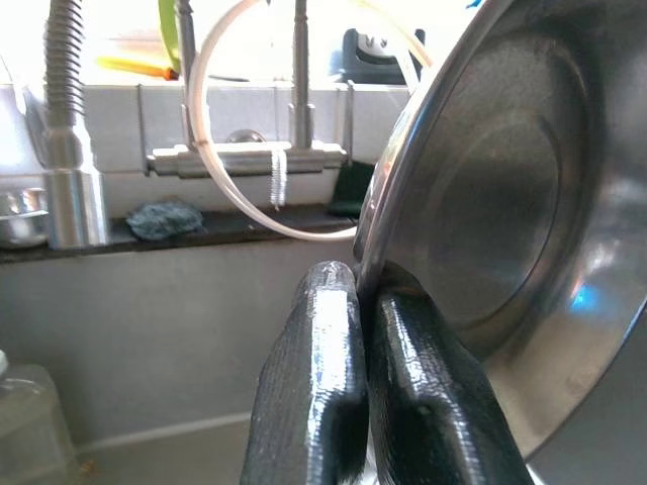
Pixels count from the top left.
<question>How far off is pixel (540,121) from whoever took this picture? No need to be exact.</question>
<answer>15 cm.</answer>
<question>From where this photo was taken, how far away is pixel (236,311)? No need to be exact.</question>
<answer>42 cm.</answer>
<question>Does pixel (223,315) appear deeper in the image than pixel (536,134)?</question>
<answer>Yes.</answer>
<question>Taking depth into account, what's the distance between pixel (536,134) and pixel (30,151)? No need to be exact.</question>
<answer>40 cm.</answer>
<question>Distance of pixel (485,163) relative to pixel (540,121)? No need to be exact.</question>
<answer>3 cm.</answer>
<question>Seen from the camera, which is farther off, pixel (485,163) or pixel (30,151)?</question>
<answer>Pixel (30,151).</answer>
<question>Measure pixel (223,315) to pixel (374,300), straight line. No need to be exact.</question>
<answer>36 cm.</answer>
